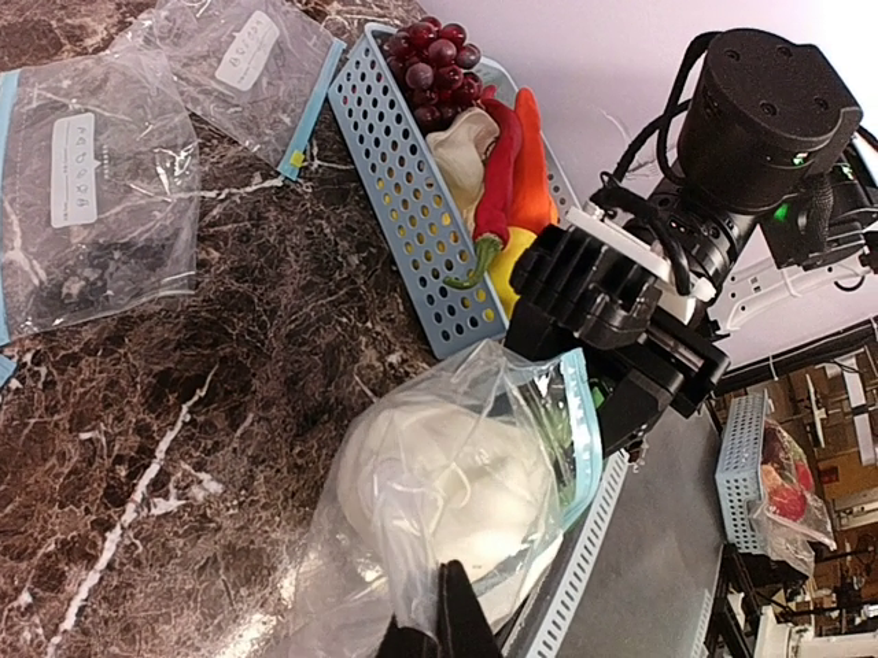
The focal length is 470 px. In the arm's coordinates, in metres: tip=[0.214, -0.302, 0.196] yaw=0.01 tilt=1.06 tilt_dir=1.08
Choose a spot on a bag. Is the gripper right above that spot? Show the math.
Bag: at (99, 147)
Going straight down, the gripper lands at: (216, 548)
Gap right in the picture: about -0.128 m
Gap up in the picture: about 0.215 m
Picture right, in the arm's axes = (cos(yaw), sin(yaw)) = (cos(0.01), sin(0.01)) = (1.000, 0.010)
Picture up, in the arm's axes = (-sin(yaw), cos(yaw)) = (-0.010, 1.000)
Move = gap right * picture right + gap up * picture up = -0.128 * (1.000, 0.010) + 0.215 * (-0.010, 1.000) = (-0.130, 0.214) m
New position = tip + move = (0.214, -0.302) + (-0.130, 0.214) = (0.084, -0.088) m
Length of the move = sqrt((-0.130)^2 + 0.214^2) = 0.250 m
Lined up (within 0.02 m)? 0.250 >= 0.02, so no
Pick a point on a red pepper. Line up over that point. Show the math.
Red pepper: at (491, 211)
Going straight down, the gripper lands at: (216, 548)
Gap right in the picture: about 0.123 m
Gap up in the picture: about 0.221 m
Picture right, in the arm's axes = (cos(yaw), sin(yaw)) = (cos(0.01), sin(0.01)) = (1.000, 0.010)
Picture up, in the arm's axes = (-sin(yaw), cos(yaw)) = (-0.010, 1.000)
Move = gap right * picture right + gap up * picture up = 0.123 * (1.000, 0.010) + 0.221 * (-0.010, 1.000) = (0.121, 0.222) m
New position = tip + move = (0.214, -0.302) + (0.121, 0.222) = (0.335, -0.080) m
Length of the move = sqrt(0.121^2 + 0.222^2) = 0.253 m
Lined up before the move (within 0.02 m)? 0.253 >= 0.02, so no
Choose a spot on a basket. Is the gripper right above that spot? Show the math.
Basket: at (421, 225)
Going straight down, the gripper lands at: (216, 548)
Gap right in the picture: about 0.103 m
Gap up in the picture: about 0.231 m
Picture right, in the arm's axes = (cos(yaw), sin(yaw)) = (cos(0.01), sin(0.01)) = (1.000, 0.010)
Picture up, in the arm's axes = (-sin(yaw), cos(yaw)) = (-0.010, 1.000)
Move = gap right * picture right + gap up * picture up = 0.103 * (1.000, 0.010) + 0.231 * (-0.010, 1.000) = (0.101, 0.232) m
New position = tip + move = (0.214, -0.302) + (0.101, 0.232) = (0.315, -0.070) m
Length of the move = sqrt(0.101^2 + 0.232^2) = 0.253 m
Lined up (within 0.02 m)? 0.253 >= 0.02, so no
